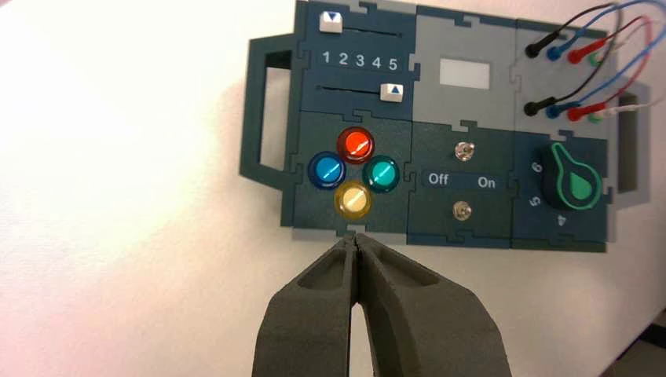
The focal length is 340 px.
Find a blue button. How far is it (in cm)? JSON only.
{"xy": [327, 165], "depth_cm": 28.1}
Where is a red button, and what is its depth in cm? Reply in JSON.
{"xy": [354, 140], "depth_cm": 28.5}
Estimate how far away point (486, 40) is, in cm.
31.5
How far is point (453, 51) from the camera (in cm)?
31.1
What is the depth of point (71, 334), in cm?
33.5
